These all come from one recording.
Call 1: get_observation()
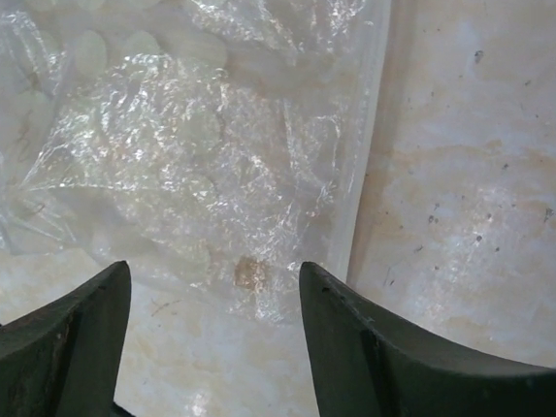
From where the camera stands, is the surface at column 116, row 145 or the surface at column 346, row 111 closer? surface at column 346, row 111
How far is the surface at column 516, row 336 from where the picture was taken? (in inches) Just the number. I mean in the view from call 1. 9
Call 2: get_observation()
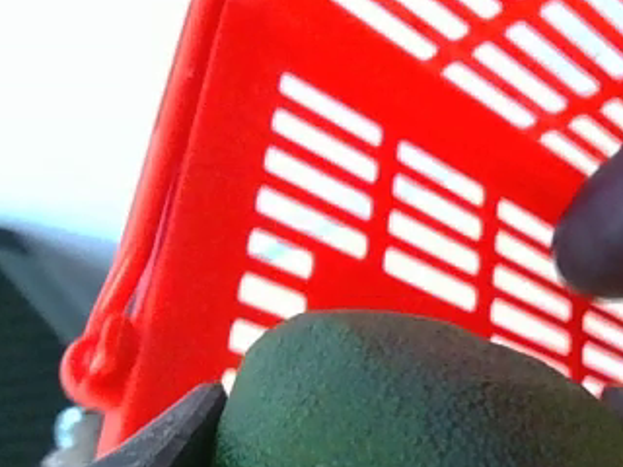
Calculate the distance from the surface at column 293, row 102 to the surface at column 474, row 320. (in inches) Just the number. 4
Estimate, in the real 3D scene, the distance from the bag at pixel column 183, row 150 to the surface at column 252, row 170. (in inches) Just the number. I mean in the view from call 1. 2
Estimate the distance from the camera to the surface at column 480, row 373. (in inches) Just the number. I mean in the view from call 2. 4
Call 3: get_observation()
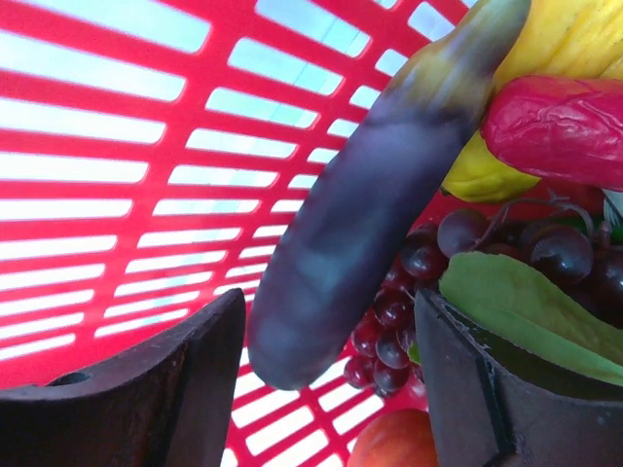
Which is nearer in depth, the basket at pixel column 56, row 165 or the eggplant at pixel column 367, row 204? basket
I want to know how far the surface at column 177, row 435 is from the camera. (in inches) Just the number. 3
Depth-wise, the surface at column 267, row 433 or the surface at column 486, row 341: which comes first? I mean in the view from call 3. surface at column 486, row 341
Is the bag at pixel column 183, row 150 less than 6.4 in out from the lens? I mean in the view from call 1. No
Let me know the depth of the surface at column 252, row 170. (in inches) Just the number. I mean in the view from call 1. 10
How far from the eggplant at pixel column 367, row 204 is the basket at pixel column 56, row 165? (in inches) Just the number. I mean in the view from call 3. 4
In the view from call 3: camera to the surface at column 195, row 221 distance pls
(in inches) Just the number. 6
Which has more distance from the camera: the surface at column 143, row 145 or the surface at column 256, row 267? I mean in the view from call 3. surface at column 256, row 267
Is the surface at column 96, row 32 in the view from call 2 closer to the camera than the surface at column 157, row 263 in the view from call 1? No
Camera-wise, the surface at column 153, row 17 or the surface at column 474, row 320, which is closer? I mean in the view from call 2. surface at column 474, row 320
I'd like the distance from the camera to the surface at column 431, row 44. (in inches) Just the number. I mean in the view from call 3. 5
